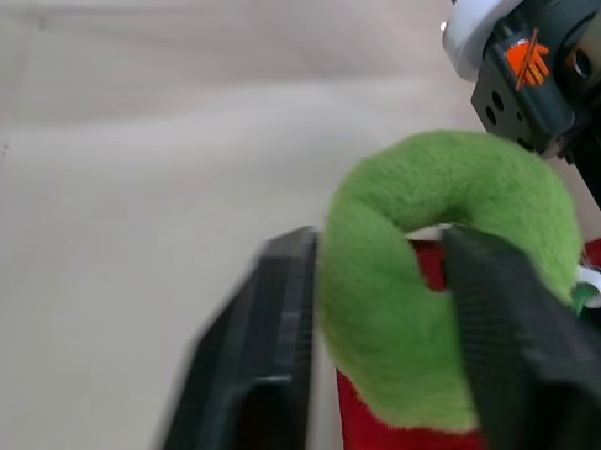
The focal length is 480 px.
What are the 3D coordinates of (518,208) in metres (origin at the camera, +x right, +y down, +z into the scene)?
(0.047, -0.003, 0.100)

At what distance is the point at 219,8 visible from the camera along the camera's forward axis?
208mm

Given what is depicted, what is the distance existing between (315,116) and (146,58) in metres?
0.072

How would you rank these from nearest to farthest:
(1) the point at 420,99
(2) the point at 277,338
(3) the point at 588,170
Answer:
(2) the point at 277,338
(3) the point at 588,170
(1) the point at 420,99

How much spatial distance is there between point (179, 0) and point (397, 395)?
190mm

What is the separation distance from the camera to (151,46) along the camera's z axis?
19.3 centimetres

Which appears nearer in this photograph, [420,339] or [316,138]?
[420,339]

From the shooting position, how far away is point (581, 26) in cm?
10.8

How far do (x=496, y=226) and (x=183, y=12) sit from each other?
16.6 centimetres

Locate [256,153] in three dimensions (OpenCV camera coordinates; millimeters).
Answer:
(-15, -25, 165)

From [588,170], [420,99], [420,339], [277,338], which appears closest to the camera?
[277,338]

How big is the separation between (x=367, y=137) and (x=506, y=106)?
5.4 cm

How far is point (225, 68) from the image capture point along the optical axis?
18.8 centimetres

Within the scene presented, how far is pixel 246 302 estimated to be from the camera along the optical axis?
74 mm

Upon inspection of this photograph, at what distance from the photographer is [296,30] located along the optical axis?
202 millimetres

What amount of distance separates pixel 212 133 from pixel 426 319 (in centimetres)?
10.6

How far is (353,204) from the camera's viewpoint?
0.109 m

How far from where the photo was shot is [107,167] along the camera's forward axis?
6.31 inches

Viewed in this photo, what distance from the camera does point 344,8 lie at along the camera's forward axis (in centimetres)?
21.2

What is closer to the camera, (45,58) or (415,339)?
(415,339)

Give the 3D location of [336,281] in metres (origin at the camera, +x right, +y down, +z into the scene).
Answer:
(0.007, 0.012, 0.098)

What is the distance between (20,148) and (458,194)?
14.2 centimetres
